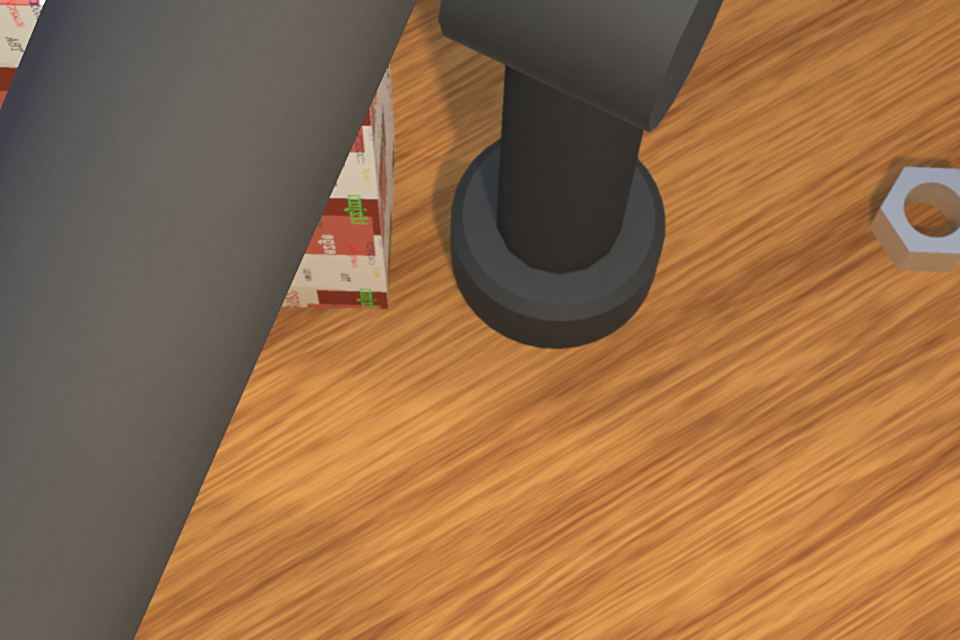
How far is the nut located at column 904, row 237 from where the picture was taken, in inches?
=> 23.5in.
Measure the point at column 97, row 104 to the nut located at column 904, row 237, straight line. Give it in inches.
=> About 17.3in.
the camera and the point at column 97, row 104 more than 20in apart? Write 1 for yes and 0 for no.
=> 0
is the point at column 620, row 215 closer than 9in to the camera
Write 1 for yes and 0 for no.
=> 0
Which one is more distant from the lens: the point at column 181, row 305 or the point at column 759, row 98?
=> The point at column 759, row 98 sits farther back.
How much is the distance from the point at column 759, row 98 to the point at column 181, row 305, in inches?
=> About 18.0in, straight-line.
